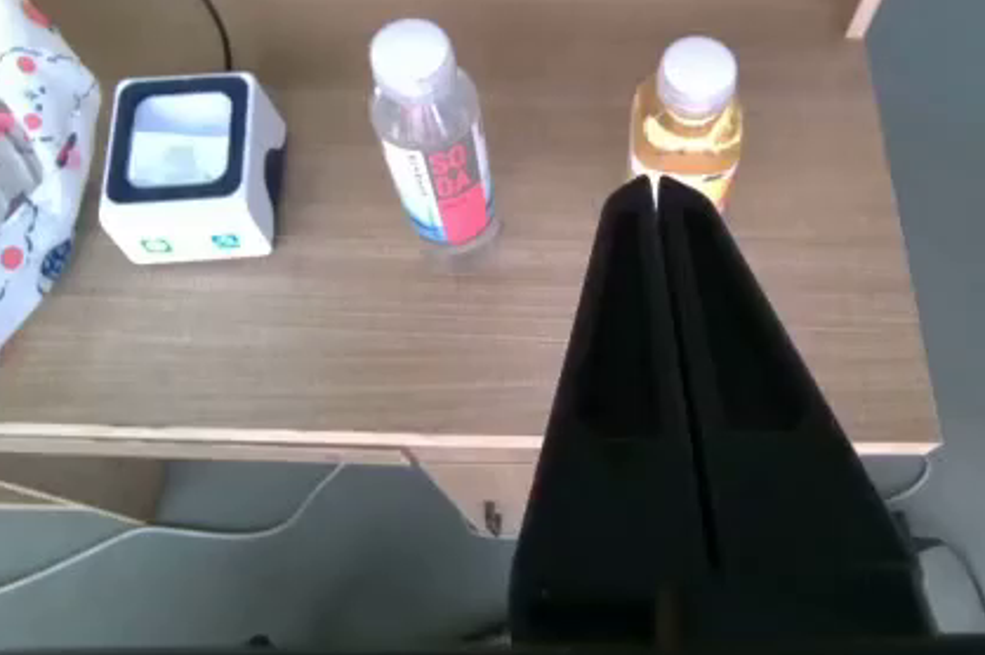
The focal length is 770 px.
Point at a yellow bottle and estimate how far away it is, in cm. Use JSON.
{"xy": [689, 123], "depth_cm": 39.3}
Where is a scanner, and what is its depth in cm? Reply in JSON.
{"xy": [184, 175], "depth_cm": 50.1}
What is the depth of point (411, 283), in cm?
53.2
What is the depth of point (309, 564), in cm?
108.9
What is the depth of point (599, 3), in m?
0.661
